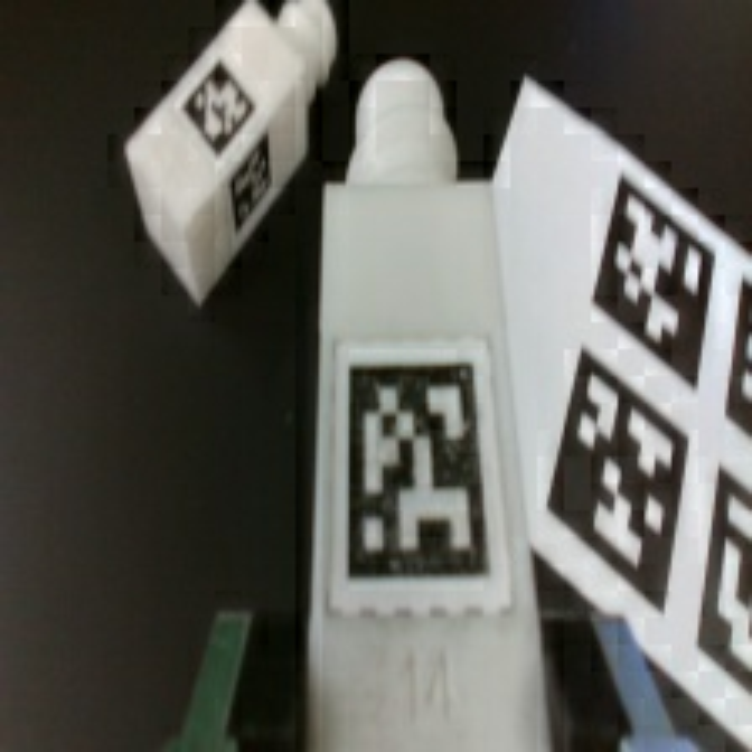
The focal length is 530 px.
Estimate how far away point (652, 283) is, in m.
0.239
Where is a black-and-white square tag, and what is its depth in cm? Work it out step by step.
Position in the image: (619, 464)
Endpoints: (557, 470), (679, 489)
Span in the image = √((679 - 557)² + (489 - 470)²) = 123 px
True span ≈ 5.0 cm
Distance = focal length × true span / span in the image = 530 × 5.0 / 123 = 21.5 cm
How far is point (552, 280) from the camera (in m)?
0.234
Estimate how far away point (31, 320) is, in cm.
20.1
